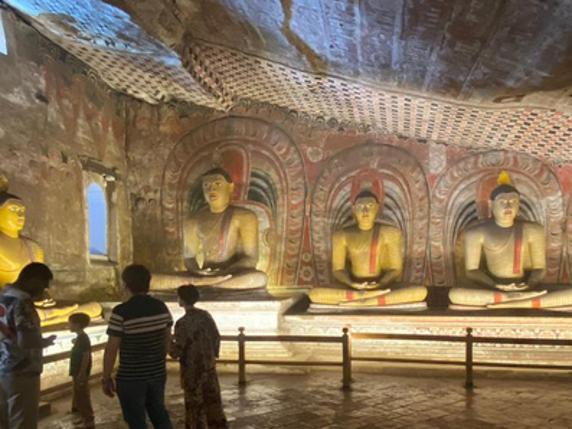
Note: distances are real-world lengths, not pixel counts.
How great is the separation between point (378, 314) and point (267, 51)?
3.97 meters

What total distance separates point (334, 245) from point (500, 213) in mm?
2697

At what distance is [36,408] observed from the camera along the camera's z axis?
3.11 m

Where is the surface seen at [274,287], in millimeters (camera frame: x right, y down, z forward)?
(-197, 1346, 8986)

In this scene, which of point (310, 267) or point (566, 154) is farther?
point (310, 267)

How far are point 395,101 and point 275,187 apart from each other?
2.93 meters

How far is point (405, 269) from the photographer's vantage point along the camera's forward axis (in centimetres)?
853

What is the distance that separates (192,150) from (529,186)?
19.8ft

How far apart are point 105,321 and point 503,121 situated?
617 centimetres

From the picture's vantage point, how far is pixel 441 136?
8099 millimetres

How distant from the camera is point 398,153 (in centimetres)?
869

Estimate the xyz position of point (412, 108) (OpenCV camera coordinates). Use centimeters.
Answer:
(186, -152, 726)

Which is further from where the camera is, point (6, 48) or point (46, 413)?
point (6, 48)

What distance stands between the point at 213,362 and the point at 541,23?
13.3ft

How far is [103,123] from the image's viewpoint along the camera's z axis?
9.05 metres

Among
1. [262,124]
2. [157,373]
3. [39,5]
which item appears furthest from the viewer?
[262,124]

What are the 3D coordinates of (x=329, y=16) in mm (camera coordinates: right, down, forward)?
(454, -2020, 5214)

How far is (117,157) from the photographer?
9444mm

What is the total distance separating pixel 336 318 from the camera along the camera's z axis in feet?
23.9

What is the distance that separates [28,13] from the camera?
7.11 metres

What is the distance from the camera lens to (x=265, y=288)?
322 inches

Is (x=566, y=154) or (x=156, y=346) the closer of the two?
(x=156, y=346)

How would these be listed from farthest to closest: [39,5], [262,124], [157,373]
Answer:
[262,124]
[39,5]
[157,373]
